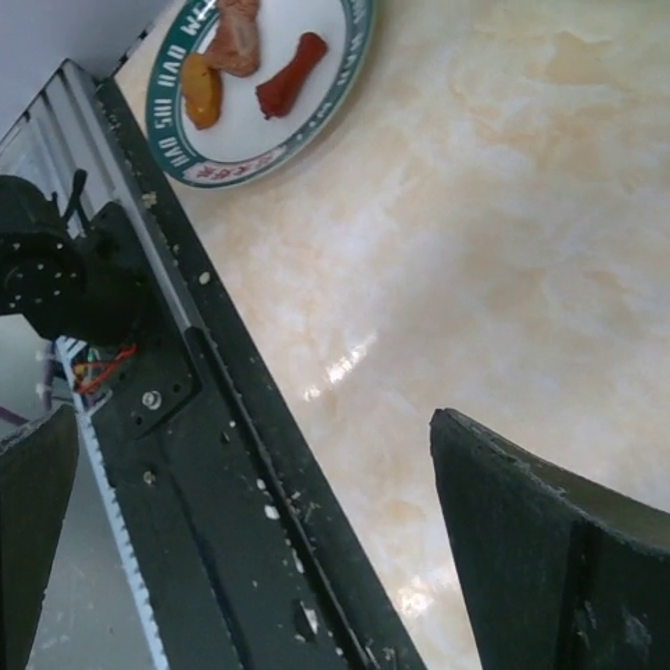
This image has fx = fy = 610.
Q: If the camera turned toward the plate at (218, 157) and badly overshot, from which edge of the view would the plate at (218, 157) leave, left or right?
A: right
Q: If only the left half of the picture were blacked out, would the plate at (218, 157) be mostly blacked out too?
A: yes
